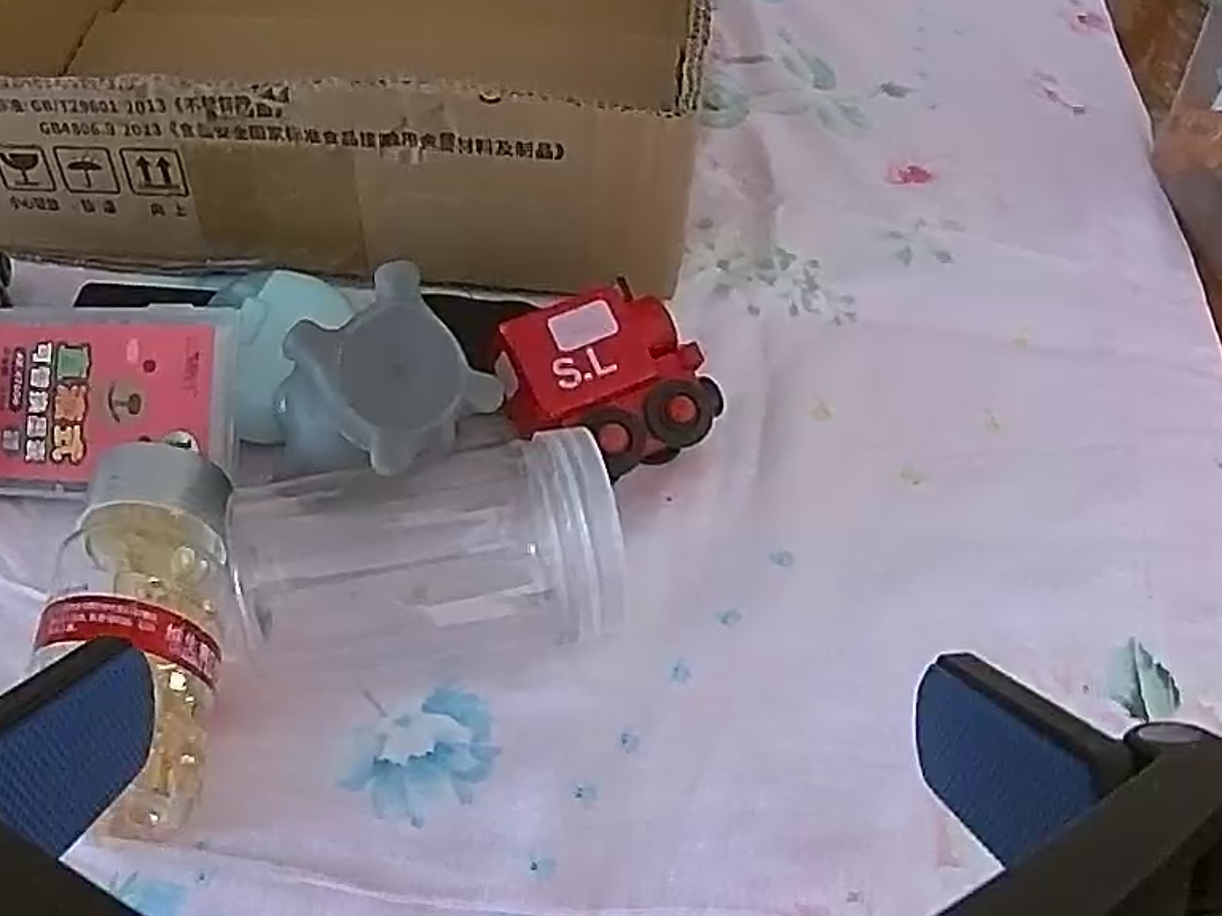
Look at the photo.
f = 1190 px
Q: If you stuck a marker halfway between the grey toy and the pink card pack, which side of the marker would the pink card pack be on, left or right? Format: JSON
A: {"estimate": "left"}
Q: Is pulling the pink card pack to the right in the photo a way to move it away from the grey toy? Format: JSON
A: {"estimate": "no"}
